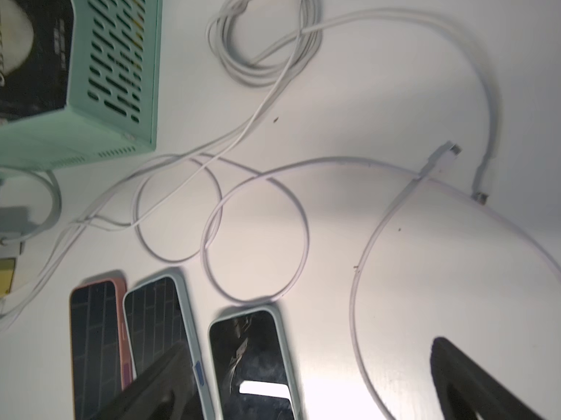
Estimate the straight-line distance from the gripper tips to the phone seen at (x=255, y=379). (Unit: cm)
roughly 16.9 cm
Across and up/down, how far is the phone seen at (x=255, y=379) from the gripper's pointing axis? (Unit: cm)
left: 4.5 cm; down: 14.5 cm
